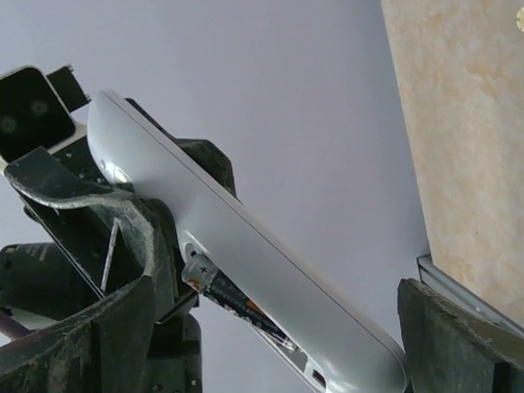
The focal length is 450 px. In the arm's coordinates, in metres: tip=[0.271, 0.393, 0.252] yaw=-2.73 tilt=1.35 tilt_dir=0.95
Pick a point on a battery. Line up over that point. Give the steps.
Battery: pixel (203, 276)
Where the gripper would land: right of the picture
Offset right in the picture ≈ -0.008 m
Offset up in the picture ≈ 0.012 m
Picture right, in the arm's axes = (cos(yaw), sin(yaw)) = (cos(-2.73), sin(-2.73)) = (-0.916, -0.400)
Picture up, in the arm's axes = (-sin(yaw), cos(yaw)) = (0.400, -0.916)
Move = offset right * picture right + offset up * picture up = -0.008 * (-0.916, -0.400) + 0.012 * (0.400, -0.916) = (0.012, -0.008) m
Goal = tip + move = (0.271, 0.393) + (0.012, -0.008) = (0.283, 0.385) m
Length of the move = sqrt(0.012^2 + (-0.008)^2) = 0.014 m
Lined up before moving (within 0.02 m)? 0.014 < 0.02, so yes
